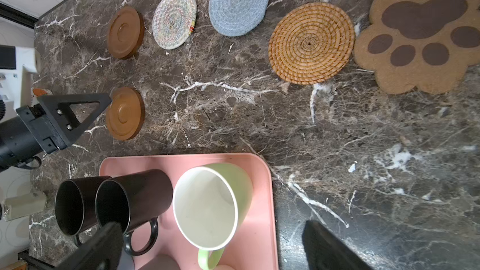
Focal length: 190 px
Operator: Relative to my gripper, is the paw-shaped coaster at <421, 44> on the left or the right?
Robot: right
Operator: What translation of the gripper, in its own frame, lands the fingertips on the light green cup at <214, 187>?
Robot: right: 0.4 cm, down: 11.5 cm, forward: 14.6 cm
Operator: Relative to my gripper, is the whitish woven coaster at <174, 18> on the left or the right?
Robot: left
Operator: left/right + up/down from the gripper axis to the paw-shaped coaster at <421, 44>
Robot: right: 23.3 cm, up: 6.6 cm
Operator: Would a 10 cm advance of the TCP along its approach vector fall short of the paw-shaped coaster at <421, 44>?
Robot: yep
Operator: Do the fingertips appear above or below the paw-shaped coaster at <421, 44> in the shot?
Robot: below
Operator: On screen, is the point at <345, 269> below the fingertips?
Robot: yep
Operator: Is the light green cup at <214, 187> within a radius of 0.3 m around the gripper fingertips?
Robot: yep
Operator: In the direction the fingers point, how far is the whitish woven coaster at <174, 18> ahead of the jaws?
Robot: approximately 35.5 cm
